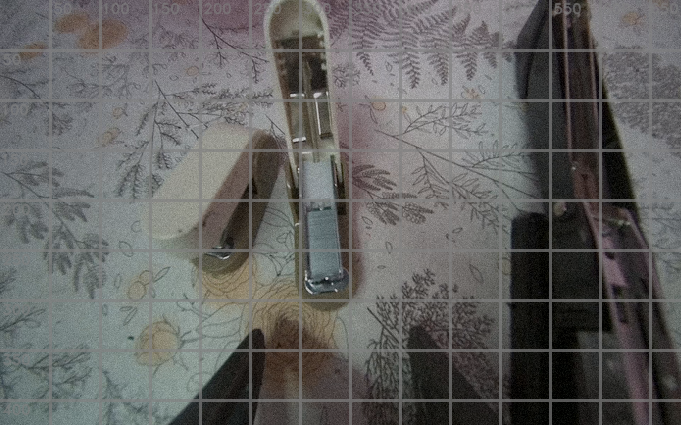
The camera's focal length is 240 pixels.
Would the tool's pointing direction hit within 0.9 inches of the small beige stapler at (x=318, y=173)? nope
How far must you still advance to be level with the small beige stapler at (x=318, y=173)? 1.5 inches
